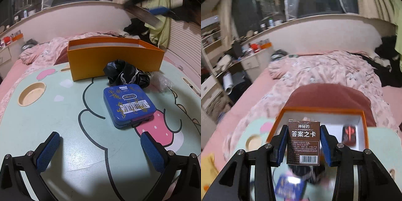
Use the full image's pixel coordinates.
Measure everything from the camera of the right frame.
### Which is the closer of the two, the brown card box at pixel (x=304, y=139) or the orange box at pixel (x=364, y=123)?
brown card box

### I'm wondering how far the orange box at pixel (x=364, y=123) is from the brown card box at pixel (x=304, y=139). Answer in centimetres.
17.1

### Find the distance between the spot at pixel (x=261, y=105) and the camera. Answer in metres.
0.580

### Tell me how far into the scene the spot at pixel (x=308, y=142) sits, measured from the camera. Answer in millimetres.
101

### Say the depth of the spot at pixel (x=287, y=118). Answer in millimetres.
291

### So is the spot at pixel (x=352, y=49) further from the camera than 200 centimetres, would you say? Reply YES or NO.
NO

